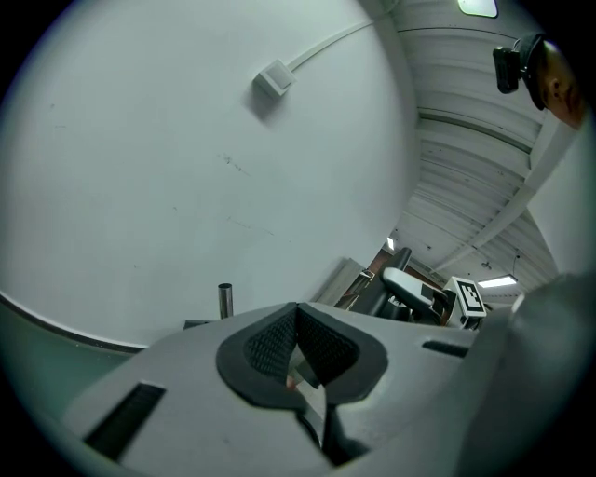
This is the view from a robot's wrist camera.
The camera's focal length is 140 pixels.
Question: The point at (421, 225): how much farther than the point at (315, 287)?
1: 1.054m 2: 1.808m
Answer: 2: 1.808m

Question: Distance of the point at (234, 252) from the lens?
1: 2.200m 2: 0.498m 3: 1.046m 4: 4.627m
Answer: 2: 0.498m

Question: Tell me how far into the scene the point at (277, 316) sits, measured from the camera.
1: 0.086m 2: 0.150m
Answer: 1: 0.086m

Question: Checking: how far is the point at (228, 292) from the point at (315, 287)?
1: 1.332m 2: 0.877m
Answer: 2: 0.877m

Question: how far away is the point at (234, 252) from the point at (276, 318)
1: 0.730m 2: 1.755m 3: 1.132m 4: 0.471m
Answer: 4: 0.471m

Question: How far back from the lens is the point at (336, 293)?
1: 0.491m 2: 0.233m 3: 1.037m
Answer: 3: 1.037m

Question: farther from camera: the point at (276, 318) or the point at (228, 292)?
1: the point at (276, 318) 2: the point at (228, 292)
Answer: 2: the point at (228, 292)

